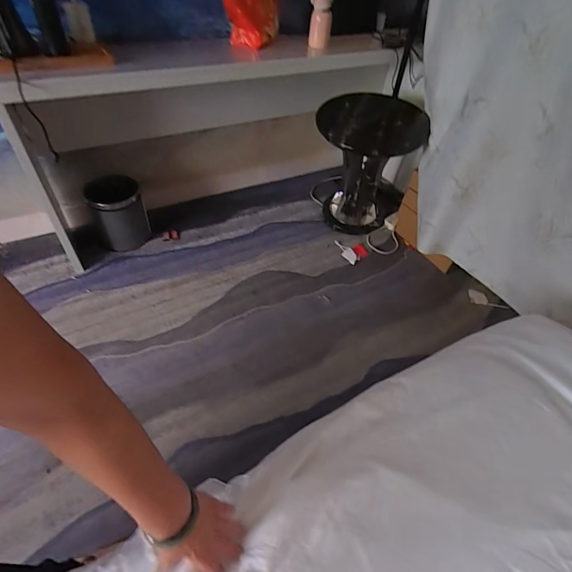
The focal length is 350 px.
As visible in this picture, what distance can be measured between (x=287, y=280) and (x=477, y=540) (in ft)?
3.71

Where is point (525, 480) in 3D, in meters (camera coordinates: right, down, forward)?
(0.412, 0.335, 0.608)

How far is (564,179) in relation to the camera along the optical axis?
0.98m

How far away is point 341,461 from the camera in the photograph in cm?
60.5

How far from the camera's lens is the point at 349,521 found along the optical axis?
55.6cm

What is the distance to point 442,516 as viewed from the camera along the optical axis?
570 millimetres

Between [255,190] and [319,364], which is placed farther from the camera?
[255,190]

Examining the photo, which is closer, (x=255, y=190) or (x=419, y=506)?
(x=419, y=506)

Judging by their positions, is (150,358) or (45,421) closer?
(45,421)

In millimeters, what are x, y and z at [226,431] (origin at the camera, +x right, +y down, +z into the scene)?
(-185, 455, 1101)

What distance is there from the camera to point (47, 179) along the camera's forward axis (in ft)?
5.19

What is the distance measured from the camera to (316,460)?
604 millimetres

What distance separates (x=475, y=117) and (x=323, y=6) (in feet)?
2.86

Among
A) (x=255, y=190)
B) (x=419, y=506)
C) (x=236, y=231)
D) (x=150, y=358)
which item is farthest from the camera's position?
(x=255, y=190)

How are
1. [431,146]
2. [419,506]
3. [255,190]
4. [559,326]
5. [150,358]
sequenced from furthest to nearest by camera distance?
[255,190], [431,146], [150,358], [559,326], [419,506]

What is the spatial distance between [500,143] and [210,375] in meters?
1.22

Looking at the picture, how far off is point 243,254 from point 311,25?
3.531ft

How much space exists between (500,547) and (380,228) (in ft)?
4.69

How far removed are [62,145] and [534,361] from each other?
191.9 centimetres

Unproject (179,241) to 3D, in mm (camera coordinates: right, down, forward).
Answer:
(-513, -214, 1708)

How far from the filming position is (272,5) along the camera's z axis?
4.862 feet

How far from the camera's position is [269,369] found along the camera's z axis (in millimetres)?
1265

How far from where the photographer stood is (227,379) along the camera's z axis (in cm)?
122.3
